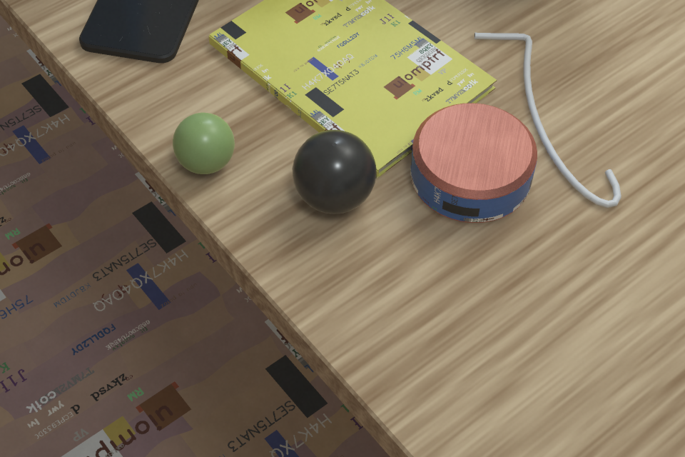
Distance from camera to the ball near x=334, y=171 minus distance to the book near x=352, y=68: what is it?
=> -11.1 cm
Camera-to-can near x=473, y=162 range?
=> 73.8 cm
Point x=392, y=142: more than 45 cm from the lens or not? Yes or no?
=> Yes
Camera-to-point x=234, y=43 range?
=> 83.7 cm
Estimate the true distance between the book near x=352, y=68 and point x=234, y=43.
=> 9.3 cm
